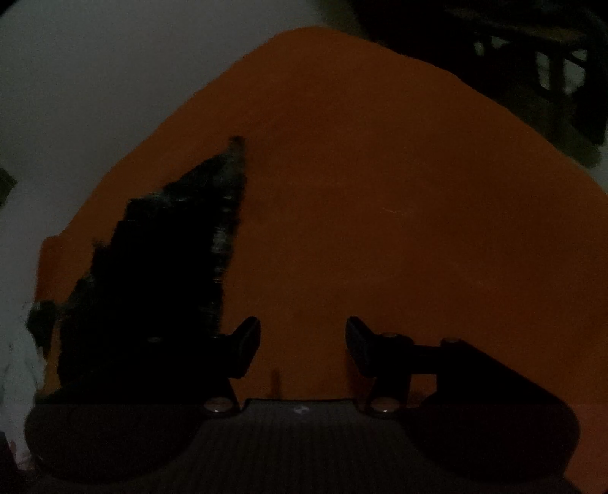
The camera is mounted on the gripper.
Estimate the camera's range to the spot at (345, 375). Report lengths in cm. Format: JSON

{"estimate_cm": 18.1}

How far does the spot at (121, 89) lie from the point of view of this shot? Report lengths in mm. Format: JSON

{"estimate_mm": 786}

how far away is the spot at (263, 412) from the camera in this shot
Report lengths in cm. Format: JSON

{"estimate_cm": 5.8}

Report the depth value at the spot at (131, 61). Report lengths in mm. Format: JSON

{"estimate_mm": 720}

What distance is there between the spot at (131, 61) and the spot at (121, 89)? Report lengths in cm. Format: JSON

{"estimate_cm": 12.2}

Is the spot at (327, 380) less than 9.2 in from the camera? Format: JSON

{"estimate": true}

